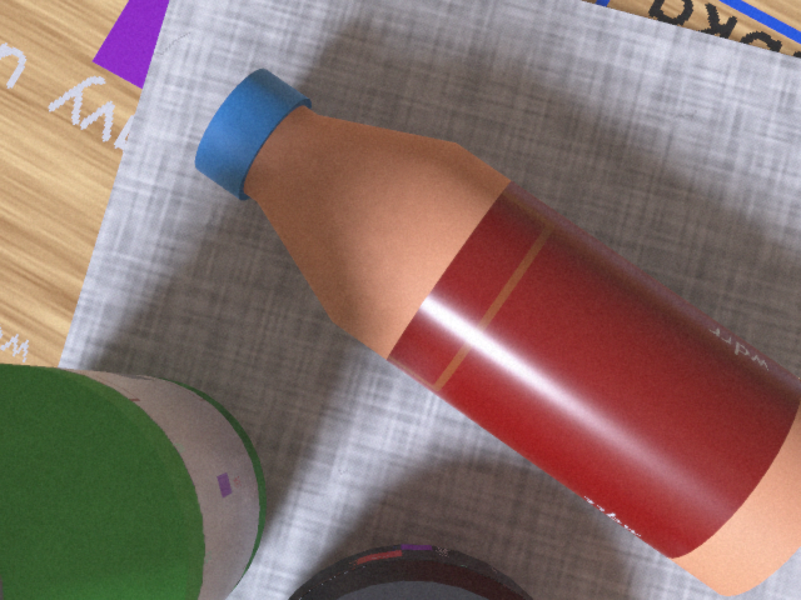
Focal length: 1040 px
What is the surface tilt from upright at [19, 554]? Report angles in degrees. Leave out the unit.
35
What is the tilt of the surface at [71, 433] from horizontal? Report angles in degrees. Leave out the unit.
55
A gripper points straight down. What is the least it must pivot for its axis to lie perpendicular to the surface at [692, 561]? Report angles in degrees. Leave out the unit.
69
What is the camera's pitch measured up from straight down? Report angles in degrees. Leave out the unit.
5
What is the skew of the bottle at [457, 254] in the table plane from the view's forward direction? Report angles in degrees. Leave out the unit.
56
